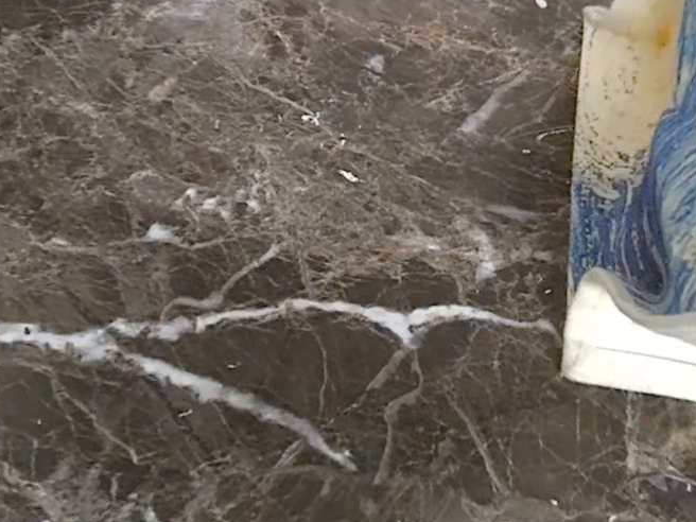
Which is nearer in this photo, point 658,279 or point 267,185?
point 658,279

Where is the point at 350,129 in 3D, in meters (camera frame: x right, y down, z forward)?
(0.003, -0.049, 0.277)

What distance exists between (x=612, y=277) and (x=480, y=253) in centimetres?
5.4

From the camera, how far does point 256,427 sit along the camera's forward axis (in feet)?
0.786

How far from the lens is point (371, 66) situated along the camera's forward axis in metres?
0.287

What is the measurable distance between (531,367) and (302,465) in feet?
0.274

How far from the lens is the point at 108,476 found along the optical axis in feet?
0.764

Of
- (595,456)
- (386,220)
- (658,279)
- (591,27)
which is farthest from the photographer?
(591,27)

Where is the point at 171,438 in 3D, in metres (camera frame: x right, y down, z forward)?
(-0.053, 0.051, 0.237)

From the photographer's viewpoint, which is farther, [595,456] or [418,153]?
[418,153]

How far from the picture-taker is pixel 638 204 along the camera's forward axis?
8.90 inches

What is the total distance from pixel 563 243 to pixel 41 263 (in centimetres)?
18.4

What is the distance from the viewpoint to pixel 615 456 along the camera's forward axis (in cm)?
24.2

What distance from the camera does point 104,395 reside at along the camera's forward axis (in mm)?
241

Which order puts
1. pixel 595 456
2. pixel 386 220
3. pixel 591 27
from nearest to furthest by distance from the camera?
pixel 595 456 → pixel 386 220 → pixel 591 27

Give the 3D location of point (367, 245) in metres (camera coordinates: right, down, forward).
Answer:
(0.009, -0.006, 0.262)

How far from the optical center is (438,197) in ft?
0.885

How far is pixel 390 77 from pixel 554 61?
0.238 ft

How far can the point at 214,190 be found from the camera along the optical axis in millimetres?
265

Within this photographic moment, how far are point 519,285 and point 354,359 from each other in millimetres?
66

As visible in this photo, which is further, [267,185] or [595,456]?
[267,185]

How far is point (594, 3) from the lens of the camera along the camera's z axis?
307 millimetres

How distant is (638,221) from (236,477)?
14.9cm
